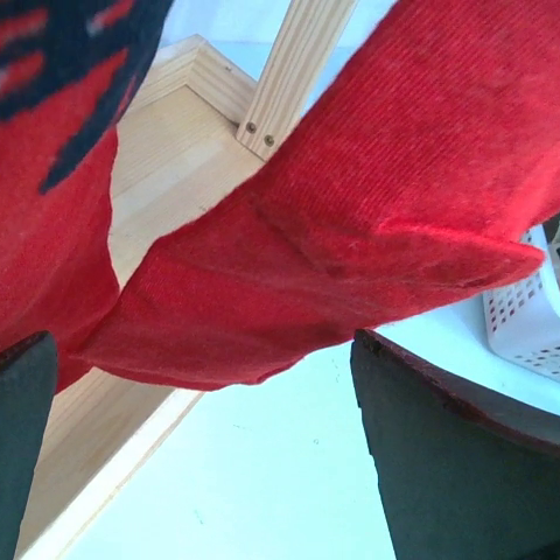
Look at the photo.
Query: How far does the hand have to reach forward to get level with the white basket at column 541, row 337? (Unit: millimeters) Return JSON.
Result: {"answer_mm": 147}
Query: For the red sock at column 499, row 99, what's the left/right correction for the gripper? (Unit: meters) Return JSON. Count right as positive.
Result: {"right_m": 0.037}
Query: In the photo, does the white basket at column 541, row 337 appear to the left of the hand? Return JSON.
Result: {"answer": false}
